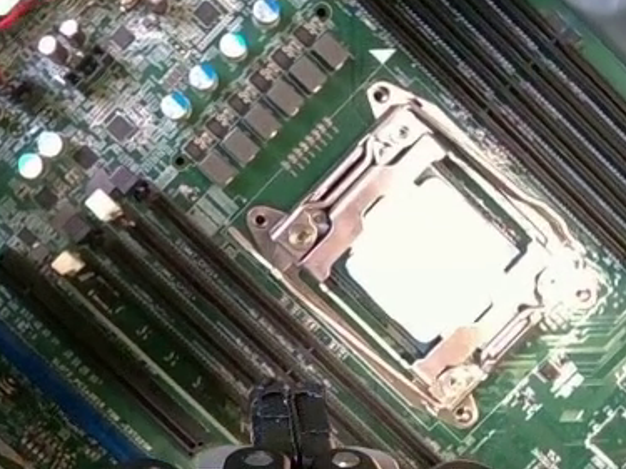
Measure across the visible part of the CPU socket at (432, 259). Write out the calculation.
Actual size ≈ 8.3 cm
Opposite edges: (338, 165), (516, 343)
Size in the image = √((516 − 338)² + (343 − 165)²) = 252 px
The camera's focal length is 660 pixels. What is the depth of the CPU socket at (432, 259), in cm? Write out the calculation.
Distance = focal length × actual size ÷ size in the image = 660 × 8.3 ÷ 252 = 21.7 cm
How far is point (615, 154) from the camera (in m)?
0.212
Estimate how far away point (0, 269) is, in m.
0.208
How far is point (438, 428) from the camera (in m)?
0.220
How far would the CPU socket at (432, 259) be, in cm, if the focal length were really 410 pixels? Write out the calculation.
Distance = focal length × actual size ÷ size in the image = 410 × 8.3 ÷ 252 = 13.5 cm
